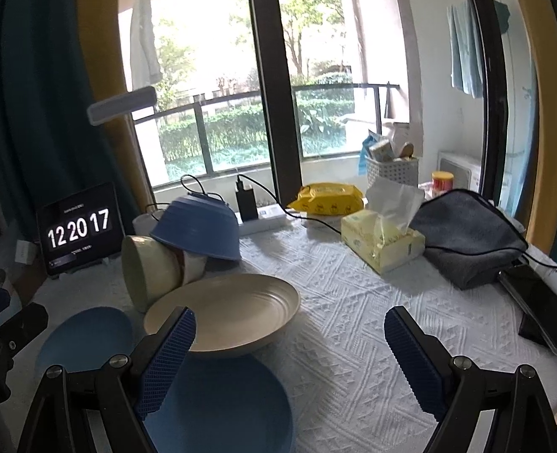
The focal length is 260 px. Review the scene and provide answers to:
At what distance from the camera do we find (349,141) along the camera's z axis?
214.6 centimetres

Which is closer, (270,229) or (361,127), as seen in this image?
(270,229)

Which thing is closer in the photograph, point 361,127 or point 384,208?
point 384,208

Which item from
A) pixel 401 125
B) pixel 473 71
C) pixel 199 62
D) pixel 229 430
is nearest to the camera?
pixel 229 430

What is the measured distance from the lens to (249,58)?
1558 mm

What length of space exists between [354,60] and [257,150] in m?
1.150

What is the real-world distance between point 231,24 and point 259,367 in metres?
1.979

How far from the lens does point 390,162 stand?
0.480m

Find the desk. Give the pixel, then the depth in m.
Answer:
(356, 297), 0.327 m

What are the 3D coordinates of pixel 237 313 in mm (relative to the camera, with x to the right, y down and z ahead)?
(-56, 117, 335)

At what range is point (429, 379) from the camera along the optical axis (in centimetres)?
6.4

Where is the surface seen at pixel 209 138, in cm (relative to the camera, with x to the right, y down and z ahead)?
(-55.7, -70.2, 194.0)

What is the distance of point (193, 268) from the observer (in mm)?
370

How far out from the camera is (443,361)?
0.215 ft

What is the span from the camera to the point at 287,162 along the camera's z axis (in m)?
0.659

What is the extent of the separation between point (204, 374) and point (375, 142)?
0.531 meters

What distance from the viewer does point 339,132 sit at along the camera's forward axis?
6.879ft

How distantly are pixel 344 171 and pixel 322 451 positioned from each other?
220.7 centimetres
